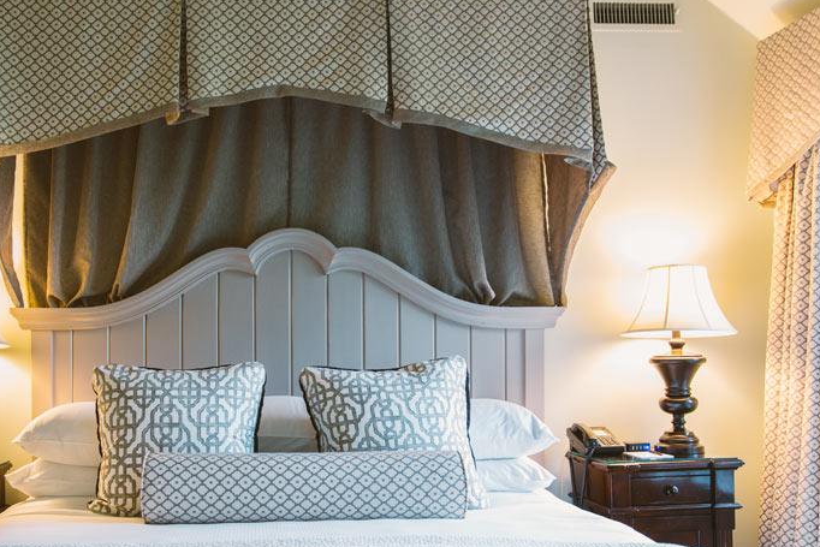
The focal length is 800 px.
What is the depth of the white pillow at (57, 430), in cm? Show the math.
Opposite edges: (14, 439), (98, 439)
Real size parallel to the image plane ~ 26.1 cm
Apparent size = 98 - 14 = 84 px
Depth = focal length * real size / apparent size = 800 * 26.1 / 84 = 248.6 cm
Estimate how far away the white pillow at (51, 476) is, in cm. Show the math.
Opposite edges: (7, 474), (96, 487)
Real size parallel to the image plane ~ 27.8 cm
Apparent size = sqrt((96 - 7)**2 + (487 - 474)**2) = 90 px
Depth = focal length * real size / apparent size = 800 * 27.8 / 90 = 247.1 cm
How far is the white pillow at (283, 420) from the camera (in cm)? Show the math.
Opposite edges: (258, 431), (315, 431)
Real size parallel to the image plane ~ 17.6 cm
Apparent size = 315 - 258 = 57 px
Depth = focal length * real size / apparent size = 800 * 17.6 / 57 = 247.0 cm
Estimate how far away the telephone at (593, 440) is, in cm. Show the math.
Opposite edges: (568, 437), (625, 446)
Real size parallel to the image plane ~ 20.5 cm
Apparent size = sqrt((625 - 568)**2 + (446 - 437)**2) = 58 px
Depth = focal length * real size / apparent size = 800 * 20.5 / 58 = 282.8 cm
